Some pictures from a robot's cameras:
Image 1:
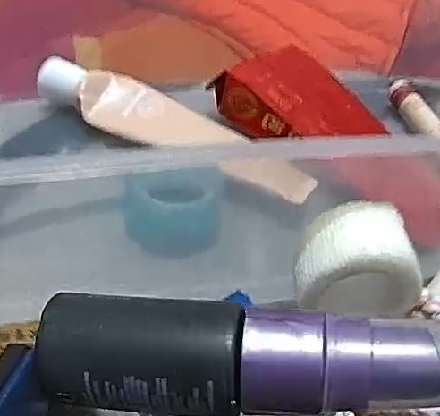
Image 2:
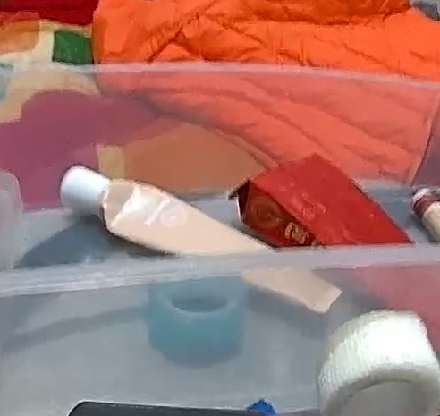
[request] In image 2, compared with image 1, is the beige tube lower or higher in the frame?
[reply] lower
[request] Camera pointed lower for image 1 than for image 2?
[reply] yes
